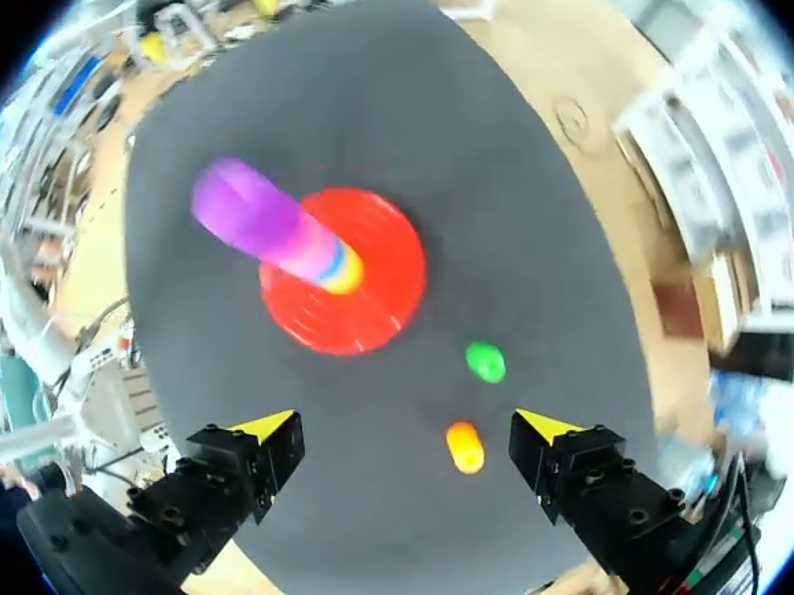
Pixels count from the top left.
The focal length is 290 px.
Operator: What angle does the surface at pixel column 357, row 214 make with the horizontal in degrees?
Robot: 3
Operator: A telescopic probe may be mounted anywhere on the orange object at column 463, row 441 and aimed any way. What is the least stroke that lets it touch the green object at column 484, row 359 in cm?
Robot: 6
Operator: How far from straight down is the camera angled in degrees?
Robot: 4
